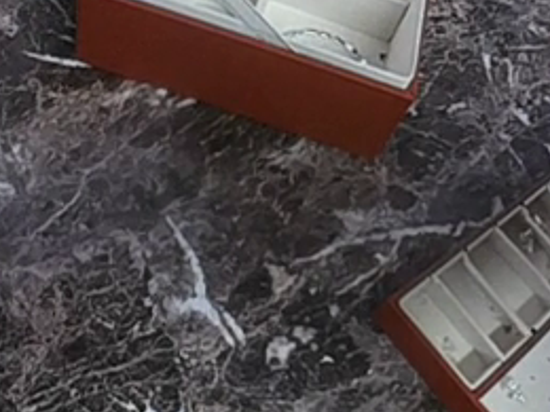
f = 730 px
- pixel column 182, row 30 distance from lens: 13.4 inches
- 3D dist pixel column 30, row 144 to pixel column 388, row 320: 7.6 inches
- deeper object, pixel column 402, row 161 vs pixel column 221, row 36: pixel column 402, row 161
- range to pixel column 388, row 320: 13.1 inches
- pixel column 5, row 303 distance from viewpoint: 12.1 inches
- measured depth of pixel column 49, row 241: 12.9 inches
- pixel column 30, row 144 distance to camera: 13.7 inches
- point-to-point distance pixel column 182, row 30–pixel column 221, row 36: 0.7 inches
